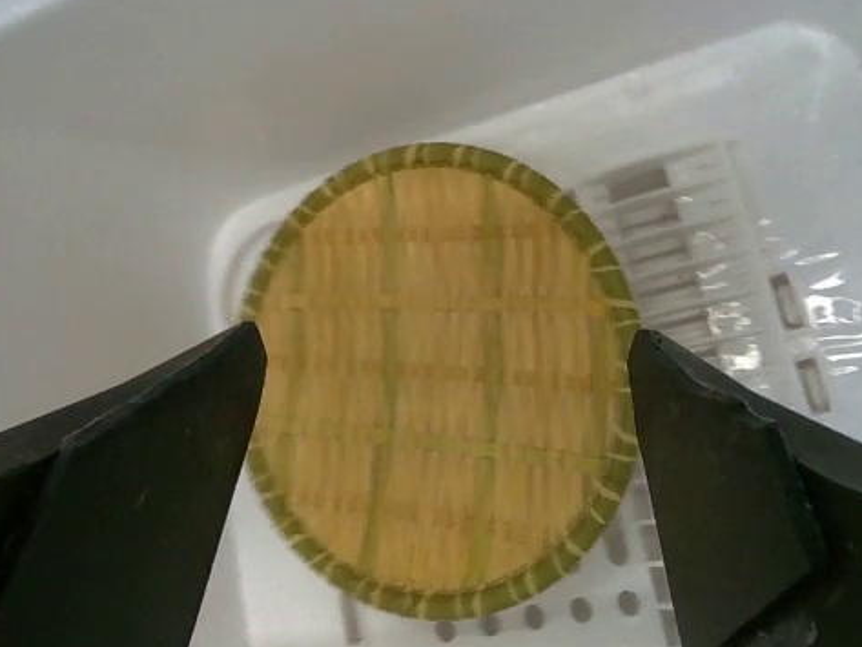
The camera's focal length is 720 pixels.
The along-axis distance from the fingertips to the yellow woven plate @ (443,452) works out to 3.9cm.
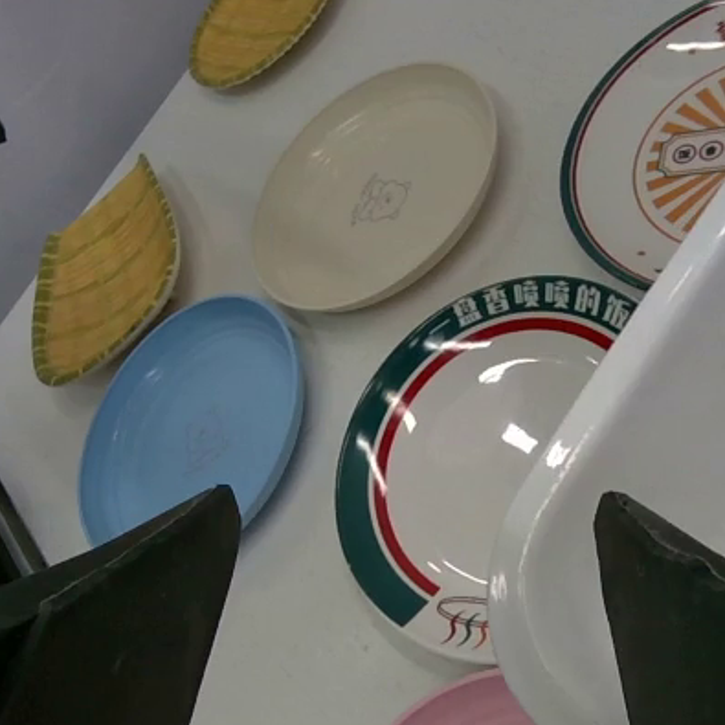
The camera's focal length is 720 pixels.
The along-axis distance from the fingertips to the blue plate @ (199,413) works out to 24.4cm.
